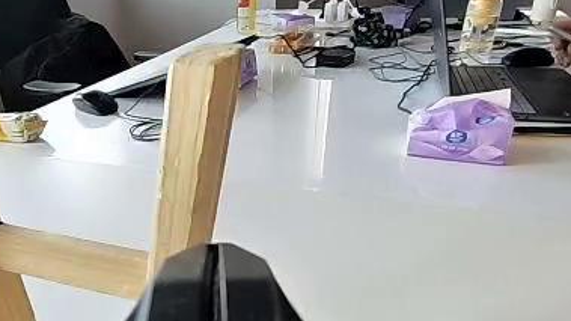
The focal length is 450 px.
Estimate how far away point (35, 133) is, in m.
0.751
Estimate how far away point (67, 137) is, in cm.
76.1
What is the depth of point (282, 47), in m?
1.216
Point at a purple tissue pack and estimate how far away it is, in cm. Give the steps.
Location: (470, 127)
Opposite edges: (458, 160), (464, 97)
Span in the image = √((464 − 458)² + (160 − 97)²) = 63 px
Actual span ≈ 8.3 cm
Distance from the camera = focal length × actual span / span in the image = 450 × 8.3 / 63 = 59.3 cm
